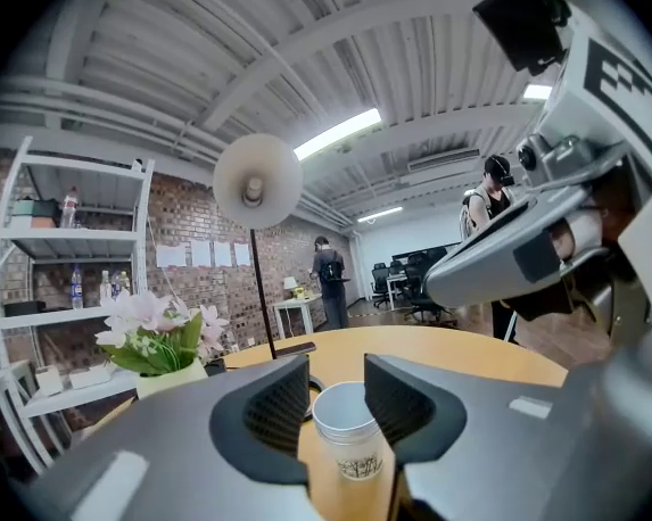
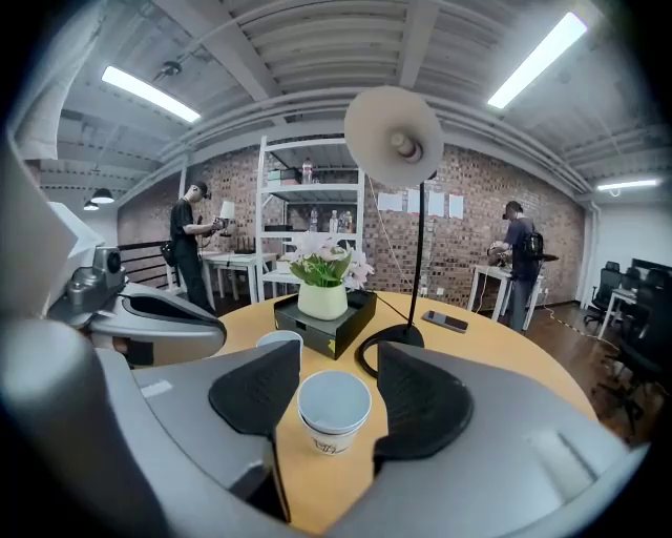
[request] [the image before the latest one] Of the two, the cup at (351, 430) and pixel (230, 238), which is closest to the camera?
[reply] The cup at (351, 430).
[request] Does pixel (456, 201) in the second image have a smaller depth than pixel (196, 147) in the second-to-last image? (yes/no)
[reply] No.
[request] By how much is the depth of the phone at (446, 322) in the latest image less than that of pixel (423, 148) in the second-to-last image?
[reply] 2.08 m.
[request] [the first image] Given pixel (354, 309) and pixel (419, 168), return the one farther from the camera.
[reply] Pixel (354, 309).
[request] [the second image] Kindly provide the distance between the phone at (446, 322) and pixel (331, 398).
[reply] 0.45 m.
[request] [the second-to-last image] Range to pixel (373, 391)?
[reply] 0.09 m.
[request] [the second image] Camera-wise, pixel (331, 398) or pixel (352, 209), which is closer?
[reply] Pixel (331, 398).
